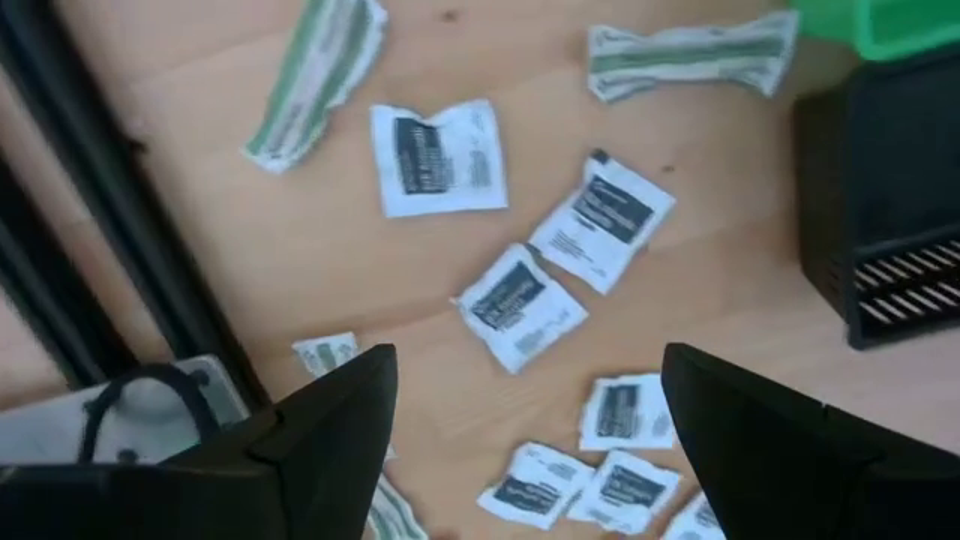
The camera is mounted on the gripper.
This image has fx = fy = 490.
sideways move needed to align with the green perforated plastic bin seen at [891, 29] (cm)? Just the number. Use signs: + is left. -12.1
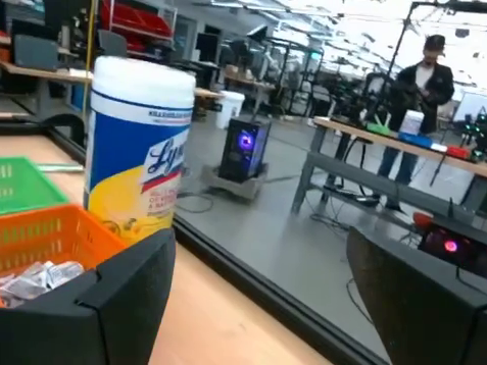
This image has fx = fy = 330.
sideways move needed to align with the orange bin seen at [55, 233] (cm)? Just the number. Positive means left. 17.1
